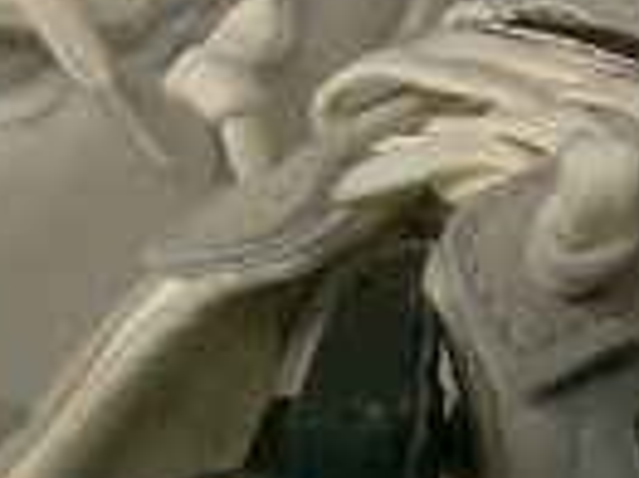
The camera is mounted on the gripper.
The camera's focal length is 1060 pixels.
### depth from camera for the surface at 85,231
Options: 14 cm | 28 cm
14 cm

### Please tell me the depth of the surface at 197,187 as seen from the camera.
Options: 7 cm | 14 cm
14 cm

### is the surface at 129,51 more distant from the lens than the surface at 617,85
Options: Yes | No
Yes

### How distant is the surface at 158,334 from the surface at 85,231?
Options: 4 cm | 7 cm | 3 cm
4 cm

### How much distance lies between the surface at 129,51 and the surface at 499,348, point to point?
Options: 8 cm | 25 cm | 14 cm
8 cm

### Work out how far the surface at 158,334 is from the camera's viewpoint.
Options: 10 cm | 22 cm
10 cm

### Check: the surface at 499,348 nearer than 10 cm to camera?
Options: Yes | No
Yes

